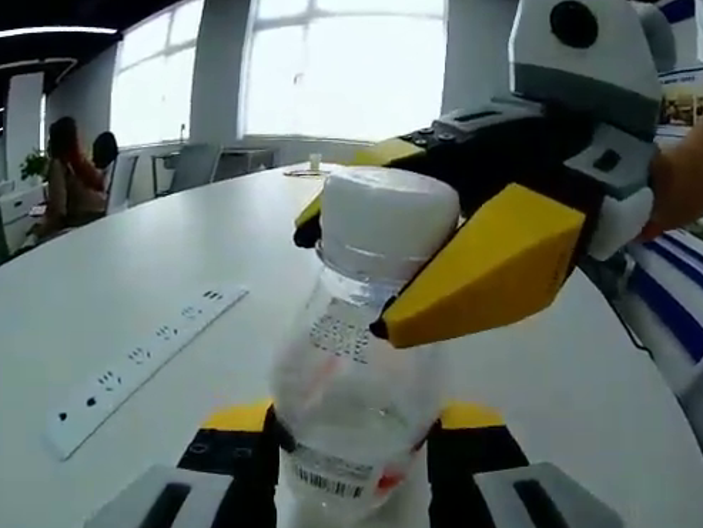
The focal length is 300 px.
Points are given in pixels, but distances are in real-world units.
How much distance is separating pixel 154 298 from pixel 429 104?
7.601ft

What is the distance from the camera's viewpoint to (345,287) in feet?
0.239

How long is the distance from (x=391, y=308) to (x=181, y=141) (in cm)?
344.5

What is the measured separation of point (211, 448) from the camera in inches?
2.75

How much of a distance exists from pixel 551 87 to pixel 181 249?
0.544m

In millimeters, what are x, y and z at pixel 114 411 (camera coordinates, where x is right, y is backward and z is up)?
(-193, -164, -118)

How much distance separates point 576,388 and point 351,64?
8.431ft

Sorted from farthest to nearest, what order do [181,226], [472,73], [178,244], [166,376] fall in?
1. [472,73]
2. [181,226]
3. [178,244]
4. [166,376]

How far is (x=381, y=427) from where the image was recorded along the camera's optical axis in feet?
0.240

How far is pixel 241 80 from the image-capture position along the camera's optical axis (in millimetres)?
2288

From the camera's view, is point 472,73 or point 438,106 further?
point 438,106

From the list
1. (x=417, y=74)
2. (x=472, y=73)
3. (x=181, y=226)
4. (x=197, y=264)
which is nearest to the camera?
(x=197, y=264)

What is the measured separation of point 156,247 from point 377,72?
2.261 m

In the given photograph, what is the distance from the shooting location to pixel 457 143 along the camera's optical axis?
0.106m

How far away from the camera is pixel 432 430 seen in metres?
0.084

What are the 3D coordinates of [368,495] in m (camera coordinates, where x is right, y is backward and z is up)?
(0.006, -0.084, -0.082)

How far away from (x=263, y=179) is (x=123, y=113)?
11.546 ft

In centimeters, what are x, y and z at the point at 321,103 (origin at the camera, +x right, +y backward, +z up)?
(-25.4, -227.7, 135.6)

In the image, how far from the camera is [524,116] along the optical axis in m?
0.103

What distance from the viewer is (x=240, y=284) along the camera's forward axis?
37.9cm

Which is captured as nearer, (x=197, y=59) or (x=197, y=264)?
(x=197, y=264)

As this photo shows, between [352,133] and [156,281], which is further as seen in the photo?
[352,133]

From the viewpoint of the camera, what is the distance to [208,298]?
337 millimetres
